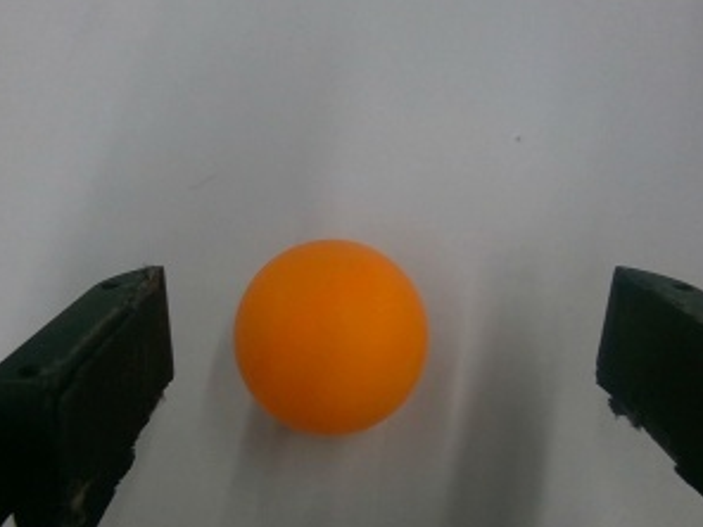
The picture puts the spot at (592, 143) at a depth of 14cm.
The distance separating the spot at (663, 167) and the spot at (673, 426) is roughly 8cm.
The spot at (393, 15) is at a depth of 16cm.
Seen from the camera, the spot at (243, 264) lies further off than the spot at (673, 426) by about 7cm.
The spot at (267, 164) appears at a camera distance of 15cm.
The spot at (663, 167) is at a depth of 14cm.
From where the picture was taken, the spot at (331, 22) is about 17cm away.
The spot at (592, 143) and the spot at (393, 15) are 7cm apart.
